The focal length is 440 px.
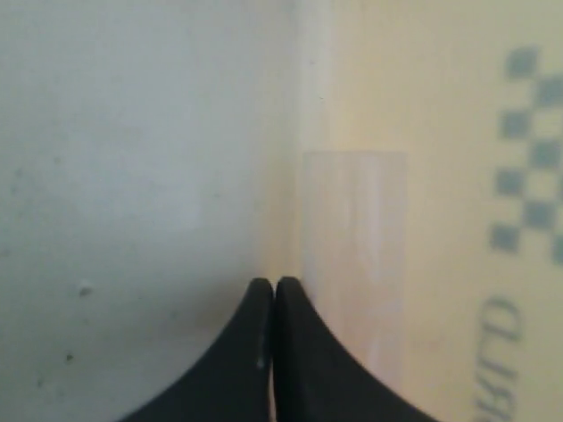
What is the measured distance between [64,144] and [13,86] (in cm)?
1.5

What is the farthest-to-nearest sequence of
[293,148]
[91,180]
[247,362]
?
[293,148], [91,180], [247,362]

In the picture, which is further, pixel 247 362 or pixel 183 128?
pixel 183 128

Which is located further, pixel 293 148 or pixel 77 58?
pixel 293 148

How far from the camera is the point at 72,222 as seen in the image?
0.334 ft

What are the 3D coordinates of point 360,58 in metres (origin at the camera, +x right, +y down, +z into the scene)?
(0.024, -0.046, 0.132)

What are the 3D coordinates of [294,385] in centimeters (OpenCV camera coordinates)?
(0.2, 2.9, 7.5)

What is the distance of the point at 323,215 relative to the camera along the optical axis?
0.138 meters

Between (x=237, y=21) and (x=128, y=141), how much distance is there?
1.71 inches

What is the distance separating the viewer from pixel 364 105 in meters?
0.134

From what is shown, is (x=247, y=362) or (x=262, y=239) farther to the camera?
(x=262, y=239)

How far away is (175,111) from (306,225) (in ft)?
0.171

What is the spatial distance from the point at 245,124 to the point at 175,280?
1.82 inches

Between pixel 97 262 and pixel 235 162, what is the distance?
0.043 meters

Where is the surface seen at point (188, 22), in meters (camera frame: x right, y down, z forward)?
(-0.023, -0.047, 0.110)

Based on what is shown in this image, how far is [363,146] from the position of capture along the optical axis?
0.135 metres

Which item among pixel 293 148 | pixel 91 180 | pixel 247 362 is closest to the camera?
pixel 247 362

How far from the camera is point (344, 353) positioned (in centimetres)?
8.3

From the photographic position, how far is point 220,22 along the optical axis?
0.114m

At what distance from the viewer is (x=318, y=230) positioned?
0.138m

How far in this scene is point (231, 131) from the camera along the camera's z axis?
120 millimetres

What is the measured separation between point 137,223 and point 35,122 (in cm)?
3.2

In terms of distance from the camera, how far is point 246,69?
120 mm
